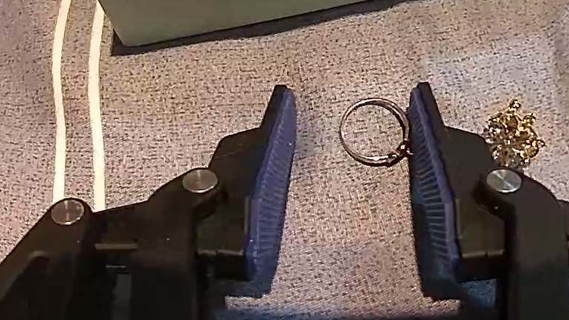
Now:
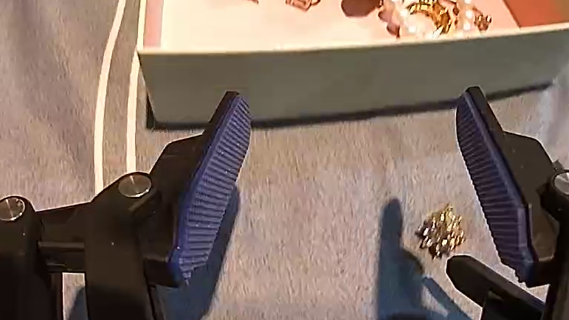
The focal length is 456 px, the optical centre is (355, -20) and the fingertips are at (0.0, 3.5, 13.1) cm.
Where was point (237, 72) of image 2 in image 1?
out of view
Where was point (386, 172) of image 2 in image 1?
[421, 69]
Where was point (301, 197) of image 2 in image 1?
[309, 114]
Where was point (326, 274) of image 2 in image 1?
[354, 215]
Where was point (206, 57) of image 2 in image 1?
out of view
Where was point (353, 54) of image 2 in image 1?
out of view
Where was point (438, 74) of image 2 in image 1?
out of view
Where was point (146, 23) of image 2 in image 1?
out of view
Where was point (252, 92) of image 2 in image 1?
out of view
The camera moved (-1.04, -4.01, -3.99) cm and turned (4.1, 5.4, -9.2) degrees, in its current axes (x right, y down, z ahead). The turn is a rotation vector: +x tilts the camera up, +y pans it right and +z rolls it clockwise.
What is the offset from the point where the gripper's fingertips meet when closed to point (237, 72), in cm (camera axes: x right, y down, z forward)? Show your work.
Same point in image 1: out of view, so can't triangulate
Depth by eye ≈ 15.0 cm
Right of the camera = (x − centre x) × depth ÷ focal length = (237 − 355) × 15.0 ÷ 456 = -3.9 cm
Down from the camera = (y − centre y) × depth ÷ focal length = (72 − (-20)) × 15.0 ÷ 456 = 3.0 cm
Offset = (right, down, depth) − fingertips = (-3.9, 3.0, 15.0) − (0.0, 3.5, 13.1) = (-3.9, -0.5, 1.9) cm
Between the fingers? no
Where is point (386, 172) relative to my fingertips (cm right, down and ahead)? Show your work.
Same point in image 1: (421, 69)
Lens distortion: too large to triangulate
Depth by eye ≈ 17.3 cm
Right of the camera ≈ 1.3 cm
Down from the camera ≈ 7.8 cm
Offset = (right, down, depth) − fingertips = (1.3, 7.8, 17.3) − (0.0, 3.5, 13.1) = (1.3, 4.3, 4.2) cm
Between the fingers? no
